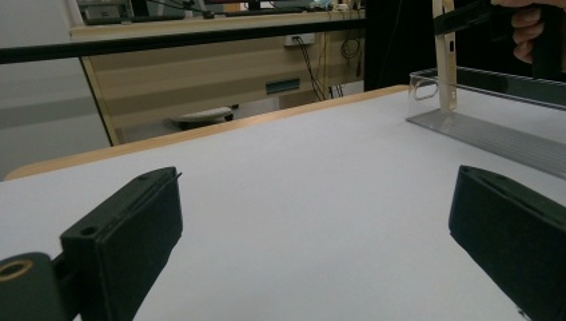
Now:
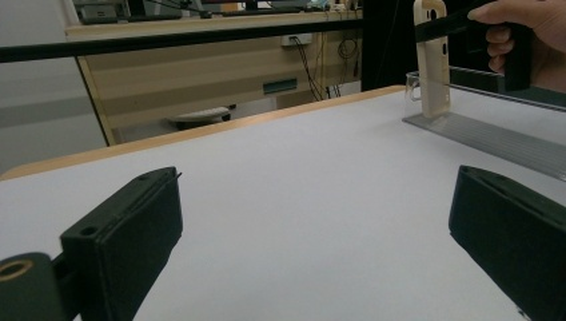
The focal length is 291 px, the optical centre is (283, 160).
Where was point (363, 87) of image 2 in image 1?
[366, 87]
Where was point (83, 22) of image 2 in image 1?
[87, 22]
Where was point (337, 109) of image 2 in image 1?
[339, 108]
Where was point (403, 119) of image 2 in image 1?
[407, 119]
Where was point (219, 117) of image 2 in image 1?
[222, 117]
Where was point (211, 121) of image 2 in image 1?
[214, 121]
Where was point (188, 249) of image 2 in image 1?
[190, 249]
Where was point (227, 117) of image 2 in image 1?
[230, 117]
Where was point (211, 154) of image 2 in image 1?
[213, 154]
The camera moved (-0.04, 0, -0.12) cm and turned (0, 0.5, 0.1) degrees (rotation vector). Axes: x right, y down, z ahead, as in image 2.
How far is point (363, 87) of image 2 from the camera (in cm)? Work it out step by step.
In image 1: (366, 87)
Lens distortion: small
Without the rotation = (366, 87) rotated by (0, -0.5, -0.1) degrees = (363, 87)
Shift in x = 363 − 363 = 0 px, too small to triangulate
Estimated depth ≈ 158.8 cm
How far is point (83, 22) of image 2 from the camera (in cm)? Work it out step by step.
In image 1: (87, 22)
Lens distortion: small
Without the rotation = (87, 22) rotated by (0, -0.5, -0.1) degrees = (83, 22)
Shift in x = 83 − 83 = 0 px, too small to triangulate
Estimated depth ≈ 126.8 cm
